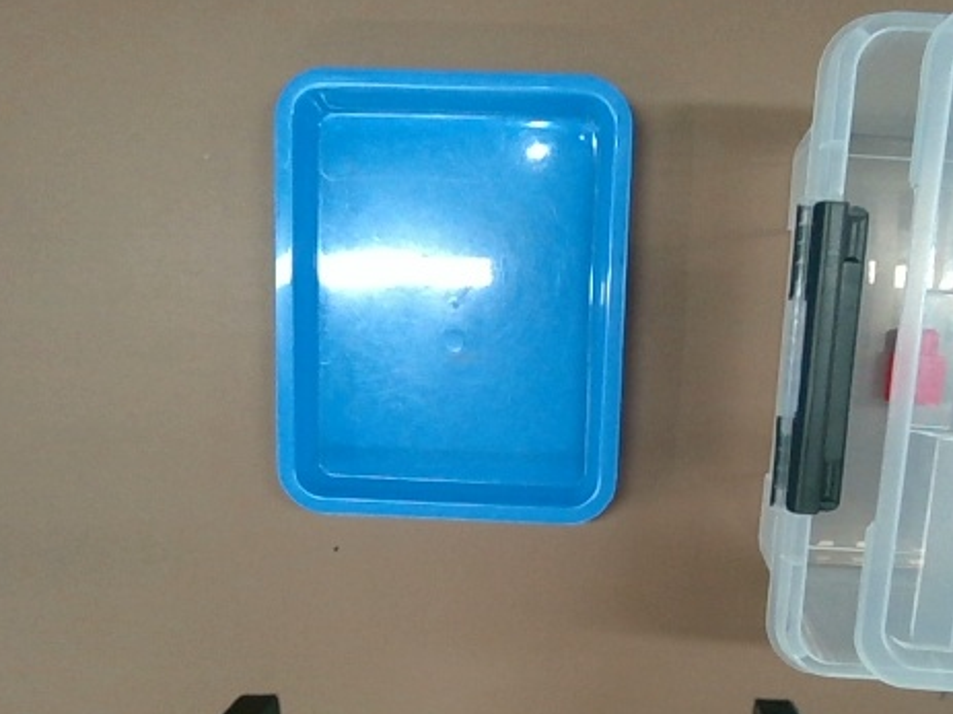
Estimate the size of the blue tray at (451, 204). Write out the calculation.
Real size ~ 32.7 cm
Opposite edges: (442, 514), (455, 74)
Size in pixels = sqrt((455 - 442)**2 + (514 - 74)**2) = 440 px
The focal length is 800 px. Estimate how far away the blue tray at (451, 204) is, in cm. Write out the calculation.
Distance from the camera = focal length * real size / size in pixels = 800 * 32.7 / 440 = 59.5 cm
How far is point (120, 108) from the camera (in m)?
0.613
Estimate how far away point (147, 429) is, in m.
0.646
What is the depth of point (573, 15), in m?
0.596
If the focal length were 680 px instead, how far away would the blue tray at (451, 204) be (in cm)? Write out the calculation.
Distance from the camera = focal length * real size / size in pixels = 680 * 32.7 / 440 = 50.5 cm
